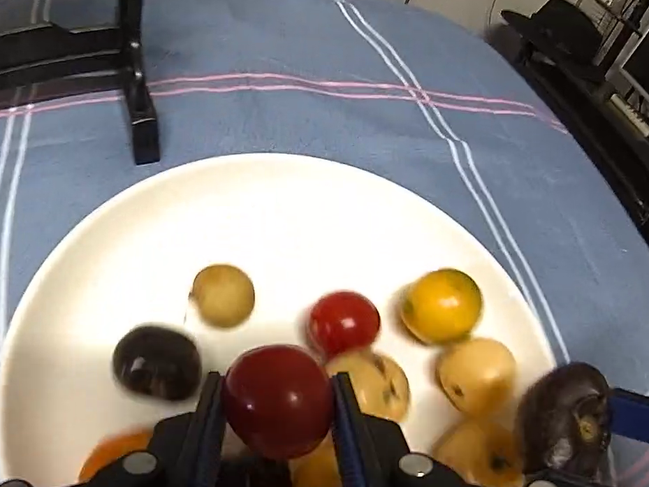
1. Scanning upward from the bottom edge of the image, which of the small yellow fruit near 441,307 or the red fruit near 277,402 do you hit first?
the red fruit
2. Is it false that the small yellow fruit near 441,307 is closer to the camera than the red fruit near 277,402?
yes
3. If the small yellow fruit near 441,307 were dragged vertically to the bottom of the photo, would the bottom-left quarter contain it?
no
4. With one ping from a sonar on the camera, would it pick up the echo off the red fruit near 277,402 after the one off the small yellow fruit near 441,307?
no
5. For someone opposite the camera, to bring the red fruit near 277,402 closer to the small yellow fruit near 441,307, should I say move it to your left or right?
left
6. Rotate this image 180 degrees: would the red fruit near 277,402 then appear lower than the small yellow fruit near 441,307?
no
